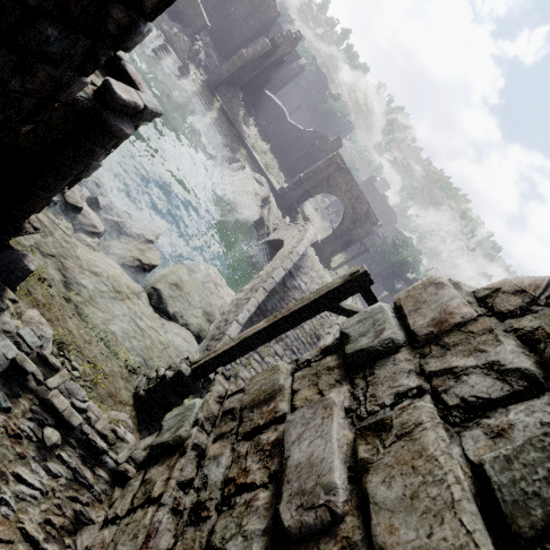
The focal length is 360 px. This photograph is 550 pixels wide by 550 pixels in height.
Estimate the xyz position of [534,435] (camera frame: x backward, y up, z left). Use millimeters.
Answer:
(-1737, -795, -1291)

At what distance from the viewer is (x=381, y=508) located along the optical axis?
191cm

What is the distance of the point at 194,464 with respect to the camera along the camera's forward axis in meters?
3.27

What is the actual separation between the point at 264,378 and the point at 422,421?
6.76 feet

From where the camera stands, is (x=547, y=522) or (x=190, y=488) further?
(x=190, y=488)

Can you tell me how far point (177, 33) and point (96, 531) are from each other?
30.9m

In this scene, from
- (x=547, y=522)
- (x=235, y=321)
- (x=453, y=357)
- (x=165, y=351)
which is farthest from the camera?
(x=235, y=321)

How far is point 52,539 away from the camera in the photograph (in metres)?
3.25

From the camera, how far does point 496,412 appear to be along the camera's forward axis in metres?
2.02

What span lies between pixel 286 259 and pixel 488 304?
12.4 metres

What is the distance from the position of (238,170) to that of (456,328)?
2607 centimetres

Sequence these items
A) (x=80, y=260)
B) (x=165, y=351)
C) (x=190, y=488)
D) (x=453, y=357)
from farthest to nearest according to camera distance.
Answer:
(x=165, y=351), (x=80, y=260), (x=190, y=488), (x=453, y=357)

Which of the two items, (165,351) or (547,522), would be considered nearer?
(547,522)

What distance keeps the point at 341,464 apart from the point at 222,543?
98 centimetres

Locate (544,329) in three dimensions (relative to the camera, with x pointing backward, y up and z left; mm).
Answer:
(-2282, -357, -1759)

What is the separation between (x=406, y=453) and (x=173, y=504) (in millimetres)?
1913

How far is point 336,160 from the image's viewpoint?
99.6ft

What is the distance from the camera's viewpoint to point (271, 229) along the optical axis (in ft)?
82.4

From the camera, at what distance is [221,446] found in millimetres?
3447

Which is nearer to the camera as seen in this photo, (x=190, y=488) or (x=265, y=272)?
(x=190, y=488)

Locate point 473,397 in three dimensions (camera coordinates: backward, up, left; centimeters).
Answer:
(-219, -76, -124)

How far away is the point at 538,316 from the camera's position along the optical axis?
2408 mm

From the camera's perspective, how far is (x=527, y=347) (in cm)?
225
